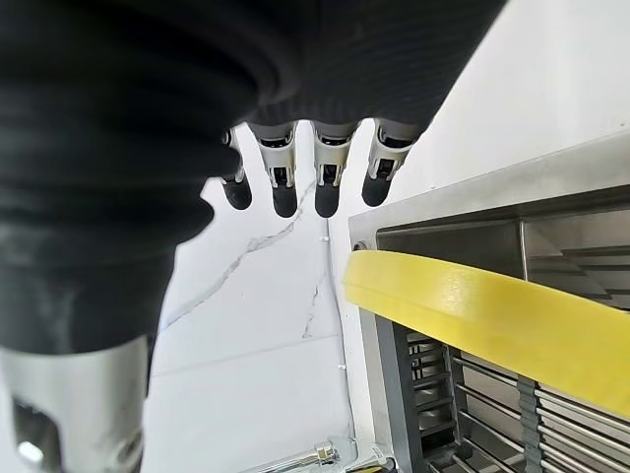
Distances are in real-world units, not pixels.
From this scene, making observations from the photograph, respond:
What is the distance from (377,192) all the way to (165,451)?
0.517 meters

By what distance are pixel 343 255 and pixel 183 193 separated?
465 mm

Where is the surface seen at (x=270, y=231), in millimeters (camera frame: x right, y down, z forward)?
(-46, -34, 487)

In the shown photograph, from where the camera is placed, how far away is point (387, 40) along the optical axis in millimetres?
62

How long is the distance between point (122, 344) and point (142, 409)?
0.020 m

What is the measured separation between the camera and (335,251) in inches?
20.30

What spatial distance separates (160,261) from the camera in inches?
2.62

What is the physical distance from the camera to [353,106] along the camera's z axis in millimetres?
82

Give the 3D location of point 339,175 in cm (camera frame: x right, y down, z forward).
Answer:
(2.0, -3.9, 15.6)

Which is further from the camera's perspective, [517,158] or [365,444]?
[365,444]

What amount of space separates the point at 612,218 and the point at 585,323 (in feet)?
0.400

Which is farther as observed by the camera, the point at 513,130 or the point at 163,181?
the point at 513,130

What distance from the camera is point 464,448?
369 millimetres

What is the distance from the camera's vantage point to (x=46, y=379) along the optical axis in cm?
6.2

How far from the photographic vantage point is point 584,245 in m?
0.205

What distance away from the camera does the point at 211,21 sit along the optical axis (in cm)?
5.1

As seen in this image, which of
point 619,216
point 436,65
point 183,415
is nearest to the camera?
point 436,65

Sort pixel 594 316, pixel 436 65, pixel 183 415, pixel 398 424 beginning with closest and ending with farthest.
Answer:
pixel 436 65 → pixel 594 316 → pixel 398 424 → pixel 183 415

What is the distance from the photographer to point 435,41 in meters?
0.064

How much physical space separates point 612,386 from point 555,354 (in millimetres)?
18

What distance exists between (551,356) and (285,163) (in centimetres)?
13.3

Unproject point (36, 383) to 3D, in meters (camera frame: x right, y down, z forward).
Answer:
(-0.053, 0.026, 0.062)
